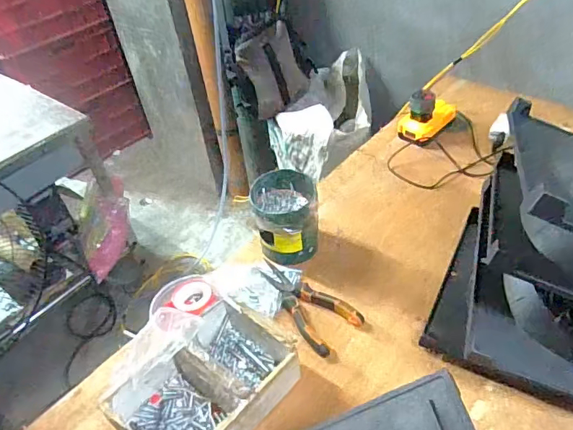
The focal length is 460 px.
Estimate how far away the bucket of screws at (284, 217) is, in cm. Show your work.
Opposite edges: (284, 169), (284, 266)
Actual size parallel to the image plane: about 17.0 cm
Size in pixels = 266 - 169 = 97 px
Depth = focal length * actual size / size in pixels = 460 * 17.0 / 97 = 80.6 cm
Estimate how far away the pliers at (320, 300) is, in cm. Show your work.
Opposite edges: (257, 269), (330, 352)
Actual size parallel to the image plane: about 17.7 cm
Size in pixels = sqrt((330 - 257)^2 + (352 - 269)^2) = 111 px
Depth = focal length * actual size / size in pixels = 460 * 17.7 / 111 = 73.4 cm
